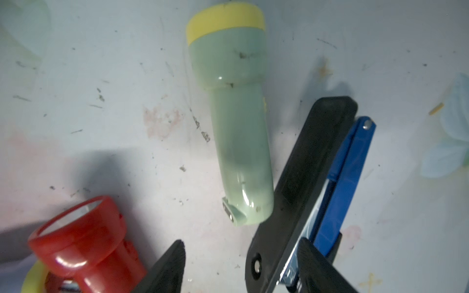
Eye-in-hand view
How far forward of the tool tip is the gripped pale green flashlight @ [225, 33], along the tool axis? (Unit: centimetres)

3.6

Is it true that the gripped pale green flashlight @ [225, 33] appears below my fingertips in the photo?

no

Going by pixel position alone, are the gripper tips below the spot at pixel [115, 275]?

no

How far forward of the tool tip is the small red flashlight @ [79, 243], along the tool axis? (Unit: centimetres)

0.6

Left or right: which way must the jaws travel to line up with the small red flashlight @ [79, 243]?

left

